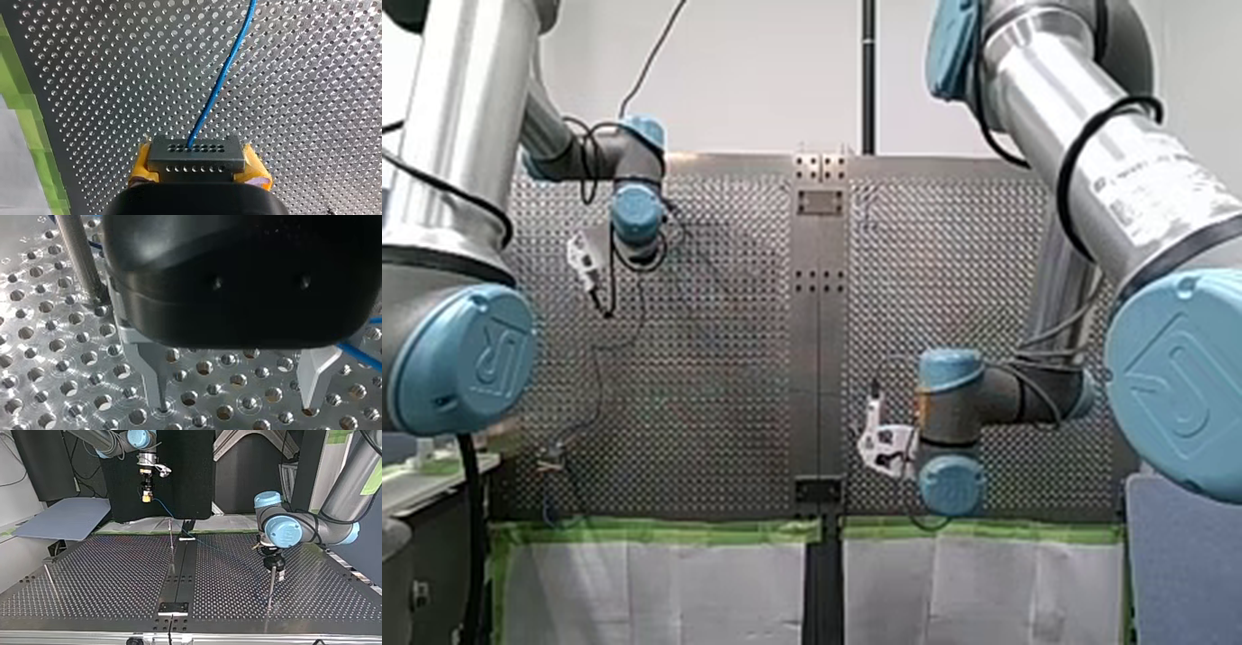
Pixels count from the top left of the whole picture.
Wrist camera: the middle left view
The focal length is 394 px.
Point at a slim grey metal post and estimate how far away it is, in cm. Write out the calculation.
Pixel: (78, 258)
Edge pixels: (71, 261), (91, 254)
Apparent span = √((91 - 71)² + (261 - 254)²) = 21 px
Real span ≈ 1.1 cm
Depth = focal length · real span / apparent span = 394 · 1.1 / 21 = 20.6 cm
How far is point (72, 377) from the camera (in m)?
0.21
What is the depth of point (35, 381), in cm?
21.1
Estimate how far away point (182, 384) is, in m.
0.21
